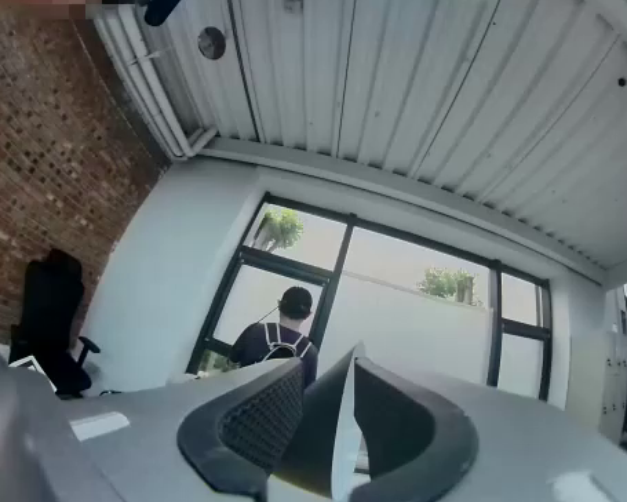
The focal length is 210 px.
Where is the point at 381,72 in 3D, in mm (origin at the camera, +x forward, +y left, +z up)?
(1044, -407, 1135)

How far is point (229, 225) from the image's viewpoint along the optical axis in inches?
66.93

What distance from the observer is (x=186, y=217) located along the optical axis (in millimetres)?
1746

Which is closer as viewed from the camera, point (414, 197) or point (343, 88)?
point (343, 88)

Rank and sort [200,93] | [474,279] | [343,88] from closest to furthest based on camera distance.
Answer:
1. [343,88]
2. [200,93]
3. [474,279]

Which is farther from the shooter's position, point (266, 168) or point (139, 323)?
point (266, 168)

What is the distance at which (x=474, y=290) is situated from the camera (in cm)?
175.7

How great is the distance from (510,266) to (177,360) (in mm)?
3395

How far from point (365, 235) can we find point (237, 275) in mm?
1269

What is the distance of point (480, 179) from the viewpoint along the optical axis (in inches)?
56.90

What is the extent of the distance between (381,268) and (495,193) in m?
1.299

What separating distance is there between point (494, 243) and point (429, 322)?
102.3 centimetres

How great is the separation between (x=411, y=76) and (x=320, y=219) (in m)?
1.426

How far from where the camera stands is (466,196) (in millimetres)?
1665

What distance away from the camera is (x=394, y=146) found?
151.5cm

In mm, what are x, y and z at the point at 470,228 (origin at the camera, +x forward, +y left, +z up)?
(1664, -1482, 225)

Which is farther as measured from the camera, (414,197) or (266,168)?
(266,168)

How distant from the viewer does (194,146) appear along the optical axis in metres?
1.782

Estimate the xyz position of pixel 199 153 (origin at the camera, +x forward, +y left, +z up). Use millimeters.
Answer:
(2001, 1239, 1045)

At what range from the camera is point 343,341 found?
5.266 ft

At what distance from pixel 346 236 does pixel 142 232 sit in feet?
6.411

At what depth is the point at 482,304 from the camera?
1.695 metres

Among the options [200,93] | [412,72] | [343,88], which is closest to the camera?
[412,72]
